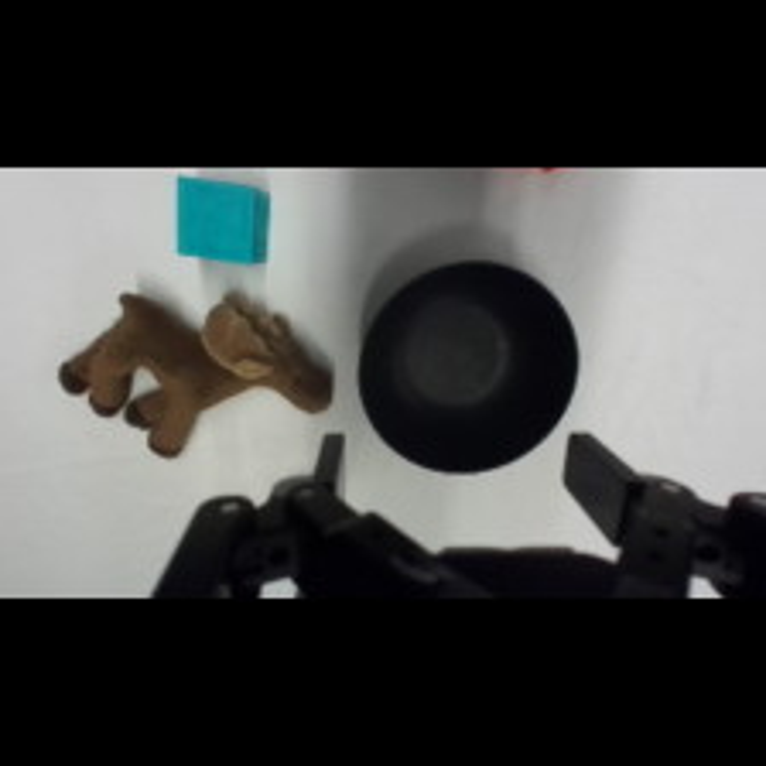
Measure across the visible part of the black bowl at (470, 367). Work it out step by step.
True size ≈ 17.9 cm
Opposite edges: (391, 446), (546, 291)
Size in the image = √((546 - 391)² + (446 - 291)²) = 219 px
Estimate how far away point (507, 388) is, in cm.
38.5
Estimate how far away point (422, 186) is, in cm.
34.6
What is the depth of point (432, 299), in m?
0.360
